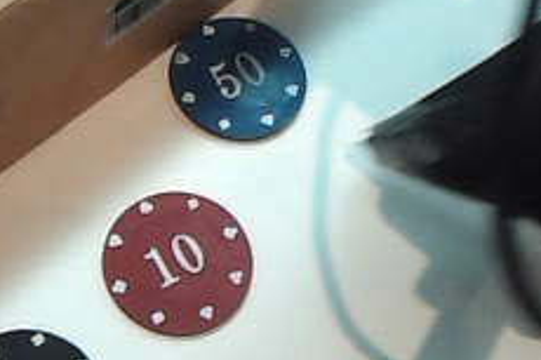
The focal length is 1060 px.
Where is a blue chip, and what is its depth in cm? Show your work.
Pixel: (236, 76)
Endpoints: (170, 78), (304, 78)
Span in the image = 304 - 170 = 134 px
Physical span ≈ 3.8 cm
Depth = focal length * physical span / span in the image = 1060 * 3.8 / 134 = 30.1 cm
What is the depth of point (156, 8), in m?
0.27
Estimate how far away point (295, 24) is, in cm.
30.8
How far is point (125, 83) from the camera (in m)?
0.29
